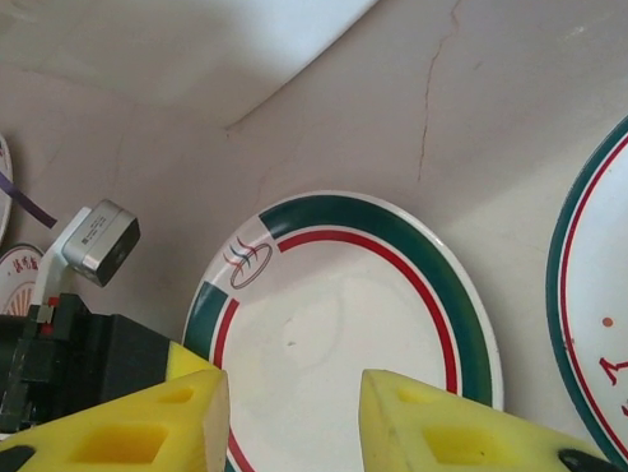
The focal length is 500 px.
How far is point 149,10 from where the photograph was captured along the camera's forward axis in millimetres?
211

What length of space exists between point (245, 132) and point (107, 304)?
0.181m

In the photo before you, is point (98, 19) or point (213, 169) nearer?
point (98, 19)

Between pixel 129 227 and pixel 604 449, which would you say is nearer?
pixel 604 449

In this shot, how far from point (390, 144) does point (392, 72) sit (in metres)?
0.039

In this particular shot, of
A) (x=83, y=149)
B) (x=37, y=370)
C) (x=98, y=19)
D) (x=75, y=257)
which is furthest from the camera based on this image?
(x=83, y=149)

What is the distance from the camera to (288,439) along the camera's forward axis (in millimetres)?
272

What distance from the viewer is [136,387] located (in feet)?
0.839

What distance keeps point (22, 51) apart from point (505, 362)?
0.245 metres

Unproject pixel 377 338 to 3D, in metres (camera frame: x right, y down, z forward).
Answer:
(0.031, 0.050, 0.249)

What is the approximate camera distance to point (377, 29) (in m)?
0.270

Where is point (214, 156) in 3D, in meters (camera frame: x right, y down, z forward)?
(-0.067, -0.054, 0.334)

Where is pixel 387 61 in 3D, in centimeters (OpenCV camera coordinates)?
(3.9, -9.2, 26.4)

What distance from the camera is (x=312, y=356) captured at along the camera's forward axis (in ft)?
0.885

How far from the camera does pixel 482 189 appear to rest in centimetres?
22.8

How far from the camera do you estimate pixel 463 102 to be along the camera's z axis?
0.237 m

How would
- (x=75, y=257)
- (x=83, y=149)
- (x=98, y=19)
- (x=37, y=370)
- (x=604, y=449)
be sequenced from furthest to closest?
(x=83, y=149)
(x=75, y=257)
(x=37, y=370)
(x=98, y=19)
(x=604, y=449)

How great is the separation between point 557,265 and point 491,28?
0.379 feet

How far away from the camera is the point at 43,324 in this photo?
242 millimetres

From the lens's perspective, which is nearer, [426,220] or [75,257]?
[426,220]

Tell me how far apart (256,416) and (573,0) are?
0.849ft

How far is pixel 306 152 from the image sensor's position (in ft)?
0.946

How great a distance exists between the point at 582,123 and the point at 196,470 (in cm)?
20.2
